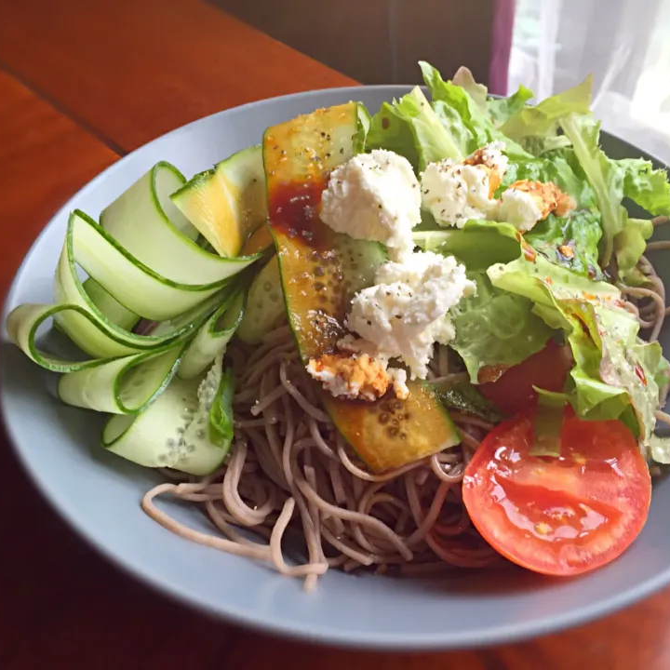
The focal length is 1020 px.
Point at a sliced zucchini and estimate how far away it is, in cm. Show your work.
Location: (336, 284)
Endpoints: (286, 125), (397, 465)
Size in pixels = √((397 − 286)² + (465 − 125)²) = 358 px
Physical size ≈ 11.4 cm
Depth = focal length × physical size ÷ size in pixels = 1020 × 11.4 ÷ 358 = 32.5 cm
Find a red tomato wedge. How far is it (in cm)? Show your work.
Location: (559, 495)
Endpoints: (462, 493), (650, 495)
Size in pixels = √((650 − 462)² + (495 − 493)²) = 188 px
Physical size ≈ 5.5 cm
Depth = focal length × physical size ÷ size in pixels = 1020 × 5.5 ÷ 188 = 29.8 cm
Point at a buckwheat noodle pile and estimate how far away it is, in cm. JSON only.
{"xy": [332, 481], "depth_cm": 32.5}
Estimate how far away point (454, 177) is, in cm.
33.9
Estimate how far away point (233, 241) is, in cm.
33.9
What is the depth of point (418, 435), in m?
0.312
